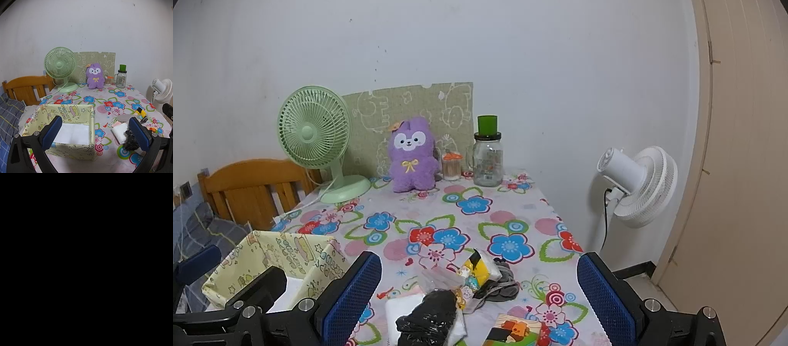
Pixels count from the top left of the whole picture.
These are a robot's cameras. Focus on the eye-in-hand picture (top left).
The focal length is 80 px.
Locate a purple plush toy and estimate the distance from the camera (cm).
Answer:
(95, 76), 61.8 cm

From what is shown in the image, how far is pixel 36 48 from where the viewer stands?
637 millimetres

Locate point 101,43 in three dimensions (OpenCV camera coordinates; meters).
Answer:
(0.121, -0.380, 0.631)

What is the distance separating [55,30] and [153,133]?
2.816ft

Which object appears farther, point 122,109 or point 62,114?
point 122,109

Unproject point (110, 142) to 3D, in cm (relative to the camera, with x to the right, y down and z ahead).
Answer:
(7.5, 18.5, 21.8)

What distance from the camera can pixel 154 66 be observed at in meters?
0.663

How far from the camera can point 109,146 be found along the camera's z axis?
0.663ft

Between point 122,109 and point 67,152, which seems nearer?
point 67,152

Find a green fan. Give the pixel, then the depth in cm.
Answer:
[61,69], 49.5 cm

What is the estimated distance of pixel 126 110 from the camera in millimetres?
361

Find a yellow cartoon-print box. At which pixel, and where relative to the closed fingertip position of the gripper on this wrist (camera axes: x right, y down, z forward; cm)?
[68, 132], offset (-8.1, 12.1, 13.3)

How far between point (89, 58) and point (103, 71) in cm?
17.4

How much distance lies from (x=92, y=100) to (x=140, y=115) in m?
0.290

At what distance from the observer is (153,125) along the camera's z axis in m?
0.236

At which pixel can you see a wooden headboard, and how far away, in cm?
(26, 86), 74.6 cm

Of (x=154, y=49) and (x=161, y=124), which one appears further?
(x=154, y=49)

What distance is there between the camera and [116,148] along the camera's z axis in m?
0.190

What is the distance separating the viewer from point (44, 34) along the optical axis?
59.1 cm

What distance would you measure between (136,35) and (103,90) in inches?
25.27

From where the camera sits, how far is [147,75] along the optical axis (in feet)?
2.337

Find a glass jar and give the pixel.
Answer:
(120, 78)
